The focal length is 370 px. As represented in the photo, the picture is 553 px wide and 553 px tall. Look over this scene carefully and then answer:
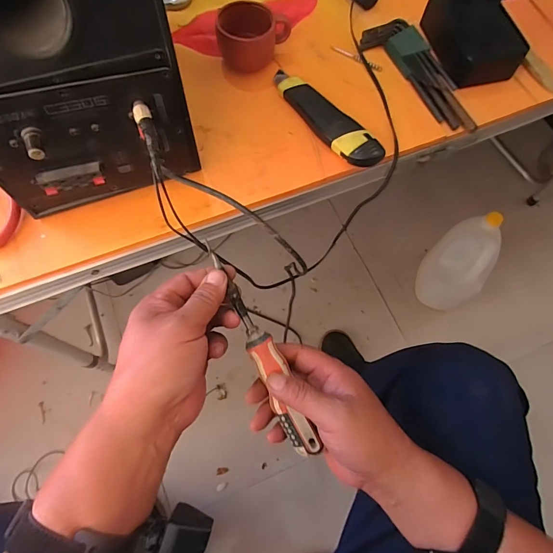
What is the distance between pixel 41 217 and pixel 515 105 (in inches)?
20.93

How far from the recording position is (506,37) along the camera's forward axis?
0.414 metres

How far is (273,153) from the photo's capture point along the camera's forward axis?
400mm

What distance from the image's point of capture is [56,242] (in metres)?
0.352

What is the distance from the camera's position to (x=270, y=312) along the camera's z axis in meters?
0.886

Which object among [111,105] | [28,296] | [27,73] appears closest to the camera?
[27,73]

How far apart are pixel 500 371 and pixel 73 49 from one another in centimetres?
44.8

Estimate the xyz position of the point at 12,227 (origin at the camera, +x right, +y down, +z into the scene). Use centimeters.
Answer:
(-24.5, -4.6, 34.4)

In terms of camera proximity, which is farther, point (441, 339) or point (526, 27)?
point (441, 339)

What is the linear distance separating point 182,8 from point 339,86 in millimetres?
236

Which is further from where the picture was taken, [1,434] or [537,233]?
[537,233]

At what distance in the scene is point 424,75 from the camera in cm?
42.7

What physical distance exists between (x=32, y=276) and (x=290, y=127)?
0.298 metres

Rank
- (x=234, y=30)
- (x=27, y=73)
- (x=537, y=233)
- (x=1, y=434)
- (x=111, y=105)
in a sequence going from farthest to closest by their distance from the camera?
(x=537, y=233) > (x=1, y=434) > (x=234, y=30) > (x=111, y=105) > (x=27, y=73)

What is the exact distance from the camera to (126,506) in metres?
0.232

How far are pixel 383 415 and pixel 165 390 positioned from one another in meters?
0.167

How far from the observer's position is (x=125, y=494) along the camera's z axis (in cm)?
23.1

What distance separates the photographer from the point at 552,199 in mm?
1009

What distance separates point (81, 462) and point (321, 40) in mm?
490

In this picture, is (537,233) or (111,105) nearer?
(111,105)

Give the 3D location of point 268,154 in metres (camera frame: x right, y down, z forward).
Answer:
(-0.009, -0.131, 0.399)

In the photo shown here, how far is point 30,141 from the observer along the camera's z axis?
0.856 ft

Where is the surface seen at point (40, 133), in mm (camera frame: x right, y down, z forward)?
(-168, -102, 264)
